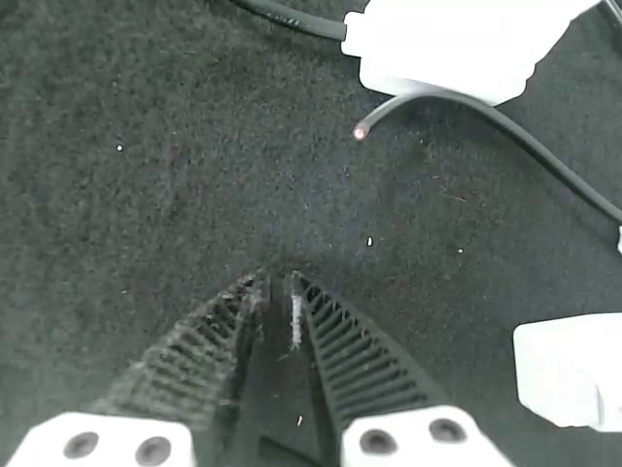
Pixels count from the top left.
Q1. Which one is more in the foreground, the surface at (x=405, y=237) or the surface at (x=568, y=137)?
A1. the surface at (x=405, y=237)

Q2. How far is the surface at (x=156, y=93) to the surface at (x=568, y=137)?
A2. 160 mm

Q3. What's the range from the camera to the surface at (x=363, y=393)?
A3. 89 mm

Q4. From the camera's point of view, which is nearer: the surface at (x=577, y=34) or the surface at (x=156, y=93)?
A4. the surface at (x=156, y=93)

Q5. Could you estimate how far the surface at (x=264, y=100) is from the camera?
A5. 144 mm

Q6. Depth to the surface at (x=45, y=184), please.
A6. 128 mm

Q7. If you stretched a string from the surface at (x=264, y=100) straight to the surface at (x=577, y=34), how long would it be?
A7. 138 mm

